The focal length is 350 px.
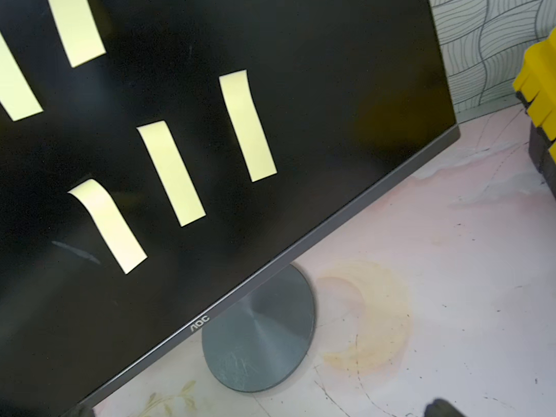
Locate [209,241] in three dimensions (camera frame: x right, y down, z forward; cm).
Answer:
(-6.3, 2.9, 30.6)

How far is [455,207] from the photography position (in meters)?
0.51

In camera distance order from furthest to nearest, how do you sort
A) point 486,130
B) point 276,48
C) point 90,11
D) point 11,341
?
point 486,130
point 11,341
point 276,48
point 90,11

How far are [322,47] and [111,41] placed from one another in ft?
0.47

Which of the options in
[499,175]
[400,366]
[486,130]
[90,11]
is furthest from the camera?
[486,130]

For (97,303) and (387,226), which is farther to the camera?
(387,226)

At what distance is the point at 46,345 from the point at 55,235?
4.67 inches

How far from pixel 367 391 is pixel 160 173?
353mm

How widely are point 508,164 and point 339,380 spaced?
36.7 centimetres

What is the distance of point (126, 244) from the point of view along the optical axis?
11.06 inches

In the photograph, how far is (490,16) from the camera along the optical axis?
505 millimetres

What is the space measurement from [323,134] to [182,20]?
0.13 m

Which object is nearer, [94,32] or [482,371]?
[94,32]

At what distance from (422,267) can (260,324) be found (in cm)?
24.5

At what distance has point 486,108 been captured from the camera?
598mm

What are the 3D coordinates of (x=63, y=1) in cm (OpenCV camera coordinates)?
(-12.4, -11.0, 19.6)

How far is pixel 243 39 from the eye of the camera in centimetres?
23.9

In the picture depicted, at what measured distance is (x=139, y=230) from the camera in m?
0.28

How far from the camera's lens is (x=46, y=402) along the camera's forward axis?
337 millimetres

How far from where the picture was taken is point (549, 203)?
0.46 meters

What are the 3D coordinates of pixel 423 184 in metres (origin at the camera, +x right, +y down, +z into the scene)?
(0.223, -0.033, 0.554)

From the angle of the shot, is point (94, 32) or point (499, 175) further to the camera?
point (499, 175)

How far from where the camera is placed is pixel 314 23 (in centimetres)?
25.0
